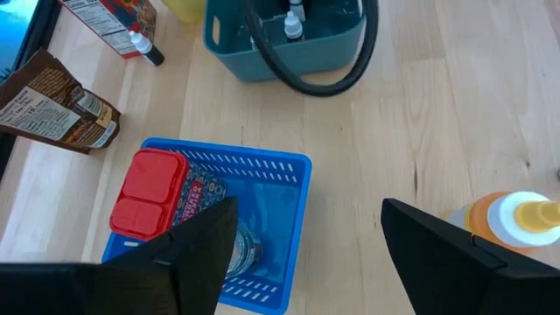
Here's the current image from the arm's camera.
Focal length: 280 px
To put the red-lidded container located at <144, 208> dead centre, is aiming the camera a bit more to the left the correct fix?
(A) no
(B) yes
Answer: B
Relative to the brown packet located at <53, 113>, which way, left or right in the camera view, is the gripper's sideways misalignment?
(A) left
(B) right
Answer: B
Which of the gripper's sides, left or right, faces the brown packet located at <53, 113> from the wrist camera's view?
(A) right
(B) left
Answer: B
